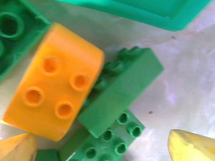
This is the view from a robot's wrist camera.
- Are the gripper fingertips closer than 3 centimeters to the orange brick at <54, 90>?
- no
